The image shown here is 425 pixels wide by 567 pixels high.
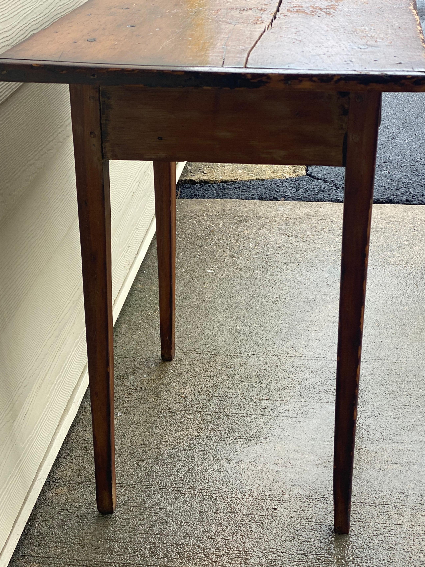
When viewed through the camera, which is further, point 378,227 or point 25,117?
point 378,227

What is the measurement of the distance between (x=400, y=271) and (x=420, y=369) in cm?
45

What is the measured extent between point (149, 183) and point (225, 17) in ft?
3.44

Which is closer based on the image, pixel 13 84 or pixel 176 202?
pixel 13 84

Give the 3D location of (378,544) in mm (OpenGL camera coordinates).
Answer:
(293, -460, -1164)

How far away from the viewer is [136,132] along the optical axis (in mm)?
926

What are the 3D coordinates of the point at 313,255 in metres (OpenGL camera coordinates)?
(0.31, 0.09, -2.03)

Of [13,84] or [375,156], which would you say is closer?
[375,156]

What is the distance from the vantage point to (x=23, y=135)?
1106mm

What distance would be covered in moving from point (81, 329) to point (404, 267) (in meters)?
1.01

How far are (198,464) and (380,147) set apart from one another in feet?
6.20

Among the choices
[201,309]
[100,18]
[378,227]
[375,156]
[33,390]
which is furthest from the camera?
[378,227]

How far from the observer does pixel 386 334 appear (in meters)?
1.69

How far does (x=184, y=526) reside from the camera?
1.21m

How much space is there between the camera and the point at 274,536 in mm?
1182

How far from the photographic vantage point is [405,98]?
3317mm

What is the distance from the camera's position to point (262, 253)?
205cm

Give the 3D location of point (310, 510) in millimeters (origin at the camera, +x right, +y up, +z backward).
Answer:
(184, -424, -1233)

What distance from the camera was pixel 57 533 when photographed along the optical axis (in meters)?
1.20

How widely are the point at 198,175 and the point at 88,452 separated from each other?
4.78ft

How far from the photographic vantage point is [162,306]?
5.11ft

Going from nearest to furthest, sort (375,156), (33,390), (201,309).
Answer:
1. (375,156)
2. (33,390)
3. (201,309)

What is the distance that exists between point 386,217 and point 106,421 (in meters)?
1.43
